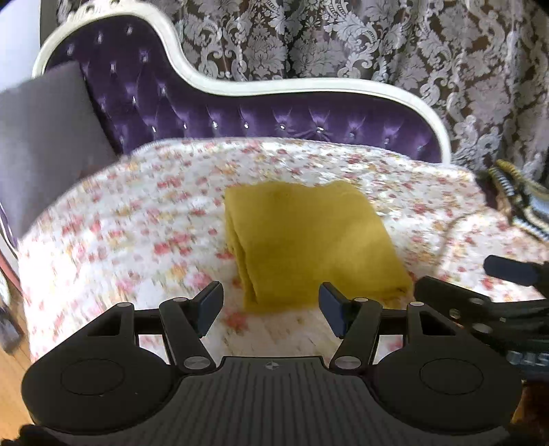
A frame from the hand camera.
The actual distance between the spot at pixel (65, 137) and the spot at pixel (444, 234) is close to 31.8 in.
In camera coordinates, the spot at pixel (65, 137) has a depth of 16.6 in.
Taking the spot at pixel (368, 346) as the reference, the spot at pixel (163, 309) is farther away by 0.9 in.
Comparing the spot at pixel (361, 42) and the spot at pixel (444, 234), the smaller distance from the camera belongs to the spot at pixel (444, 234).
The distance between the lens and the spot at pixel (279, 69) is 23.2 in.
The distance from the camera to the spot at pixel (235, 33) is 22.0 in.
